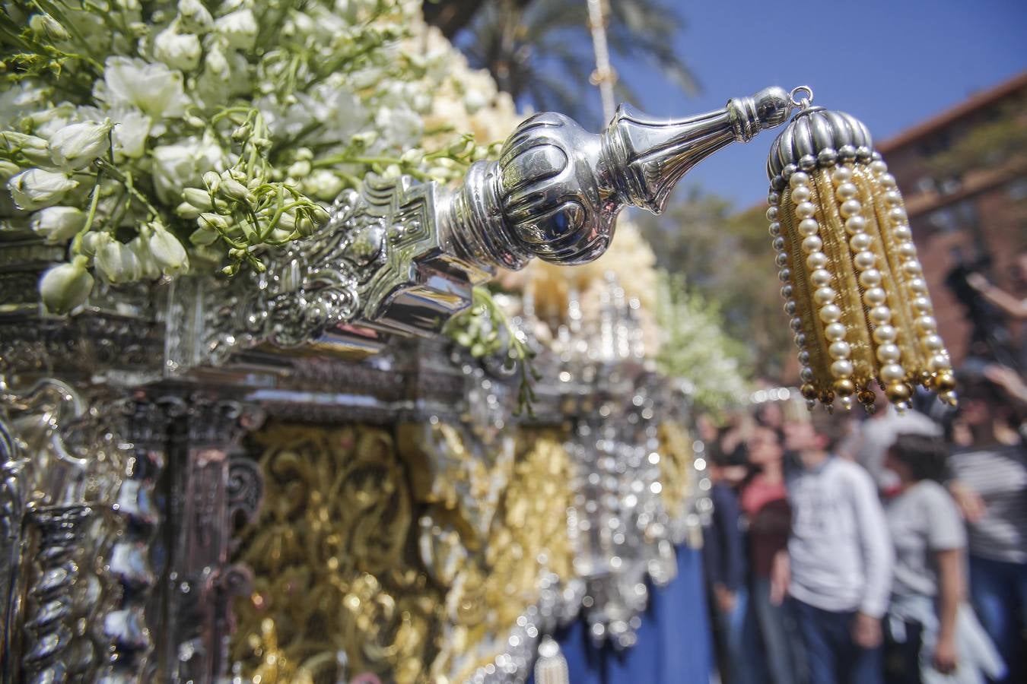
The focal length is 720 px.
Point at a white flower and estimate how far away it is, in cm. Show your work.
Pixel: (144, 87)
Edge pixels: (104, 72), (188, 102)
Span in pixels = sqrt((188 - 104)^2 + (102 - 72)^2) = 89 px
True span ≈ 5.3 cm
Distance = focal length * true span / span in pixels = 720 * 5.3 / 89 = 42.9 cm
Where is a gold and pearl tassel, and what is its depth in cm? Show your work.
Pixel: (850, 270)
Edge pixels: (807, 100), (897, 405)
Span in pixels = sqrt((897 - 807)^2 + (405 - 100)^2) = 318 px
True span ≈ 15.3 cm
Distance = focal length * true span / span in pixels = 720 * 15.3 / 318 = 34.6 cm
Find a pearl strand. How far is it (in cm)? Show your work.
Pixel: (915, 284)
Edge pixels: (878, 159), (950, 401)
Span in pixels = sqrt((950 - 878)^2 + (401 - 159)^2) = 252 px
True span ≈ 11.8 cm
Distance = focal length * true span / span in pixels = 720 * 11.8 / 252 = 33.7 cm
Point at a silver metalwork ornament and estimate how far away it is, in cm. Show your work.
Pixel: (455, 236)
Edge pixels: (173, 349), (789, 102)
Span in pixels = sqrt((789 - 173)^2 + (349 - 102)^2) = 664 px
True span ≈ 36.9 cm
Distance = focal length * true span / span in pixels = 720 * 36.9 / 664 = 40.0 cm
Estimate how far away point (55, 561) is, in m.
0.430
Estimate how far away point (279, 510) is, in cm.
60.7
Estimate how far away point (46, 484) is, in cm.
43.8
